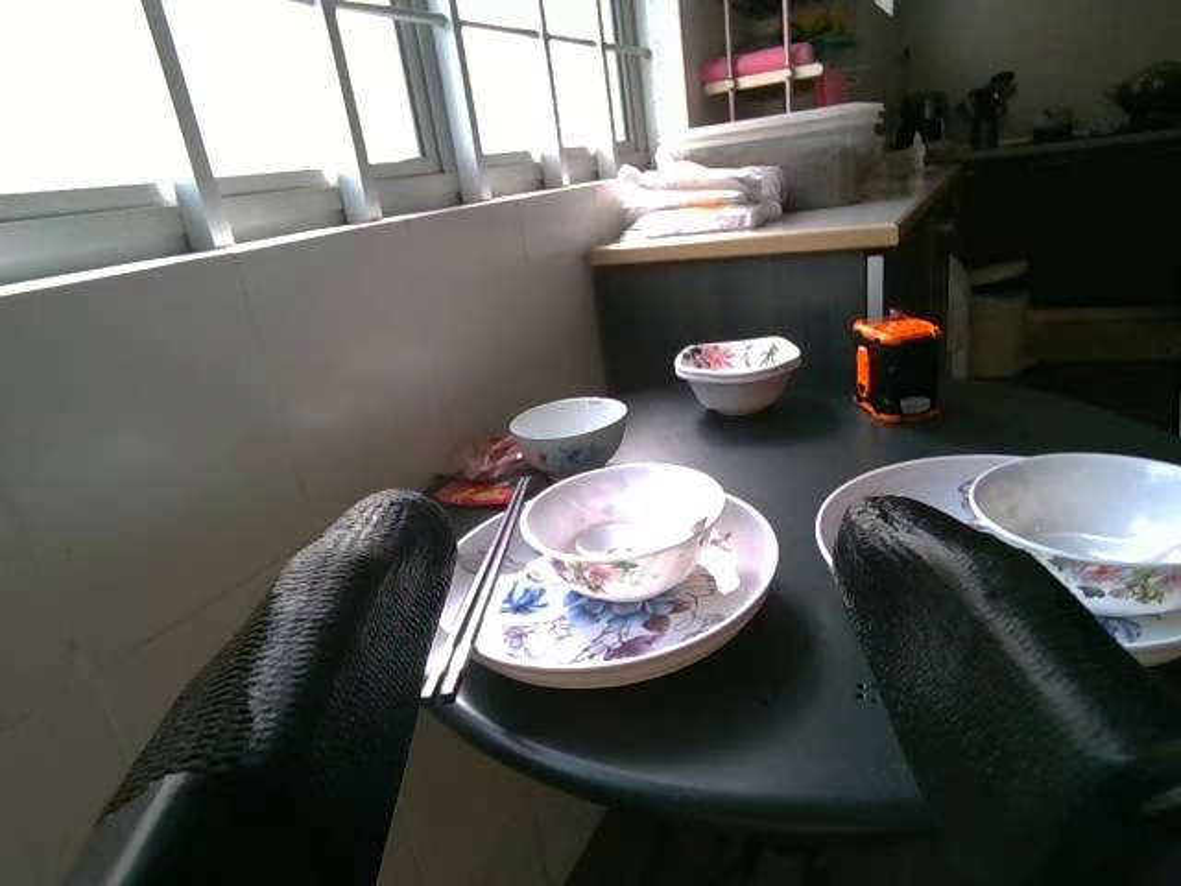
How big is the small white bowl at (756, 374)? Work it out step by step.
True span ≈ 10.6 cm
Edge pixels: (688, 382), (793, 371)
Apparent span = √((793 − 688)² + (382 − 371)²) = 106 px
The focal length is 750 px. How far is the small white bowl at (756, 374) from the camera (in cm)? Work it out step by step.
Distance = focal length × true span / apparent span = 750 × 10.6 / 106 = 75.0 cm
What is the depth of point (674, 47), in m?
1.26
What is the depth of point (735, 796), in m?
0.34
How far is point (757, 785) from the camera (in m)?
0.34
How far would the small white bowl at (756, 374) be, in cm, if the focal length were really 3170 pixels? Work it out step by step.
Distance = focal length × true span / apparent span = 3170 × 10.6 / 106 = 317.0 cm
